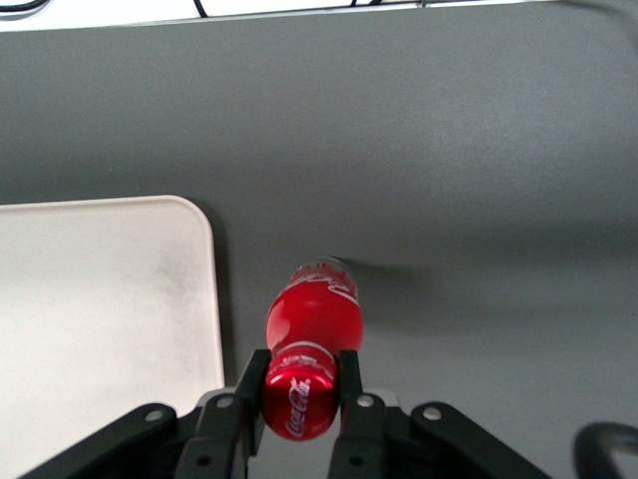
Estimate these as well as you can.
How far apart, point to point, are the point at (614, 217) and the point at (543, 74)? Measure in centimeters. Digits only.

12.2

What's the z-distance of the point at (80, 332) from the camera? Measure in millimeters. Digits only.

313

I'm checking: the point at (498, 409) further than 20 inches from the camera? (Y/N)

N

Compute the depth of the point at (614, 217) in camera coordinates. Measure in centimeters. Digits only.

29.4

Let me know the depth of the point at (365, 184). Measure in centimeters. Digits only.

29.7

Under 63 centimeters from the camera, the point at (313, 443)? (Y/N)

Y

